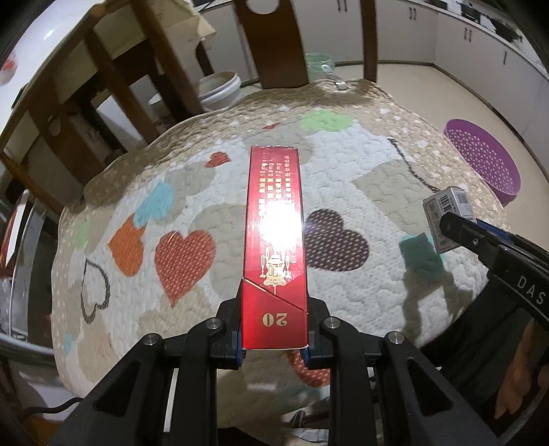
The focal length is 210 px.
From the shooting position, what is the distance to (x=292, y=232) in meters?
0.078

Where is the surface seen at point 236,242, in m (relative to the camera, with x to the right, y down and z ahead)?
(-0.040, 0.016, 0.232)

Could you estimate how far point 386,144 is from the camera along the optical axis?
0.844ft

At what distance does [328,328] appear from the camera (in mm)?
74

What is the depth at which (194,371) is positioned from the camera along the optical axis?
0.162 feet

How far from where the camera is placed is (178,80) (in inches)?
10.56

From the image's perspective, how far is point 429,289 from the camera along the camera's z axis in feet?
0.537

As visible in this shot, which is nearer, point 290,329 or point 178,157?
point 290,329

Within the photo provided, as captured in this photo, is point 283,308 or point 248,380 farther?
point 248,380

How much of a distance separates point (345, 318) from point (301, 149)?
0.225m

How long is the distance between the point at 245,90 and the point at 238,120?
1258 millimetres

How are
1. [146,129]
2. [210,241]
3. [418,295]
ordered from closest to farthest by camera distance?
[418,295], [210,241], [146,129]

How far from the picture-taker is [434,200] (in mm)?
133

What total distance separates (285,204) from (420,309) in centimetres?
18.4

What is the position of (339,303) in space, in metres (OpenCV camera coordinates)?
(0.062, 0.069, 0.180)

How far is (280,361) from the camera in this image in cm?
16.9

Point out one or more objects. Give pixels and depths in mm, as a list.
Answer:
- red cigarette pack [274,247]: 76 mm
- heart-patterned quilted table cover [192,191]: 287 mm

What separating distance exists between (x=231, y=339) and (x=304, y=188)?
0.686 ft
